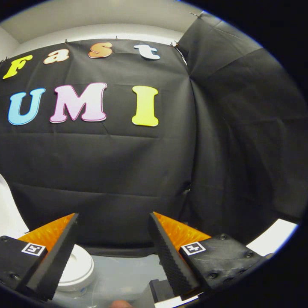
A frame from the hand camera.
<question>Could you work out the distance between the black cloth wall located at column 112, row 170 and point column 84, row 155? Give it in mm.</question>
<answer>177</answer>
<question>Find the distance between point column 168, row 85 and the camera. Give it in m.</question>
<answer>0.821</answer>
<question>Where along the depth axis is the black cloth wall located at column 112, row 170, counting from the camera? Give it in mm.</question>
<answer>699</answer>
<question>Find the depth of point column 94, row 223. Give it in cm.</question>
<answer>65.3</answer>
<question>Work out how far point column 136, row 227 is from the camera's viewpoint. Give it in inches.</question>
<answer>28.1</answer>
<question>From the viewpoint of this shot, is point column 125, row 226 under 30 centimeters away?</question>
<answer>No.</answer>
